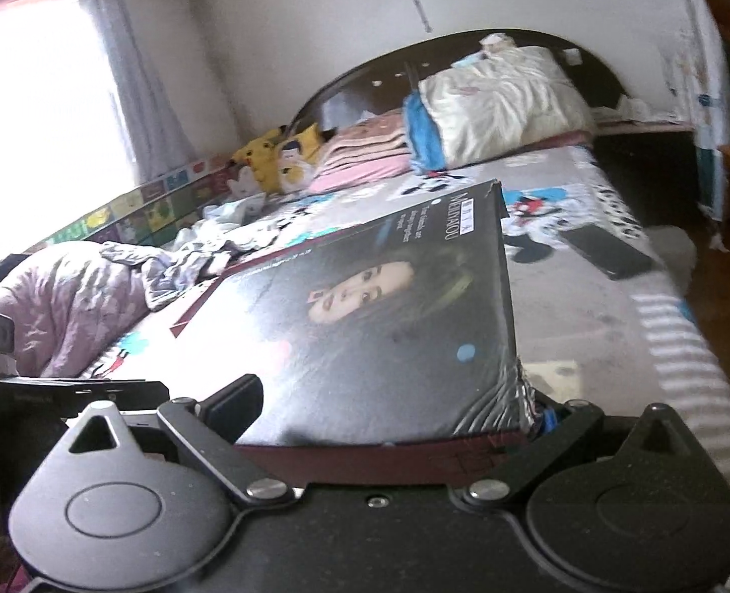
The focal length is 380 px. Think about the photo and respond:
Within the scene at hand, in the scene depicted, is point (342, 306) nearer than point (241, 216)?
Yes

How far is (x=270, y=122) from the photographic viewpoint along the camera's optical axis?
2122 millimetres

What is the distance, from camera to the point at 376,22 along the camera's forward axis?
61.86 inches

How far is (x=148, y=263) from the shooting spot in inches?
42.57

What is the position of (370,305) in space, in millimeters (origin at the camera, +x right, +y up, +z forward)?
(2, -4, 156)

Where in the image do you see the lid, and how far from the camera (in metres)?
(378, 331), 0.141 metres

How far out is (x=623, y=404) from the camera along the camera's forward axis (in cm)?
24.3

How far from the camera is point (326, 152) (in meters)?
1.622

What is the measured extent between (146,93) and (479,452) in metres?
2.081

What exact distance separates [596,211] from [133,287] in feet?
4.039

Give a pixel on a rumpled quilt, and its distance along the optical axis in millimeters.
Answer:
(70,290), 856 millimeters

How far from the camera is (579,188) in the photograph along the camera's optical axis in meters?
0.694

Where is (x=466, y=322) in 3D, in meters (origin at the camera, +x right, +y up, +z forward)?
(0.035, -0.009, 0.126)

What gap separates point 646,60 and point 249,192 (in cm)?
217.0

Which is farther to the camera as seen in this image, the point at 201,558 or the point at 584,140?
the point at 584,140

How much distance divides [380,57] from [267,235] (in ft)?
3.834

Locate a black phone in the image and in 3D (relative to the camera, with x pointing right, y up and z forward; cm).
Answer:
(609, 255), at (32.9, 5.5, 42.5)

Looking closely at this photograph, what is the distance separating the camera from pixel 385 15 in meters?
1.532

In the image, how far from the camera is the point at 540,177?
0.834 m

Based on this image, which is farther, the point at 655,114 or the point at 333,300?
the point at 655,114
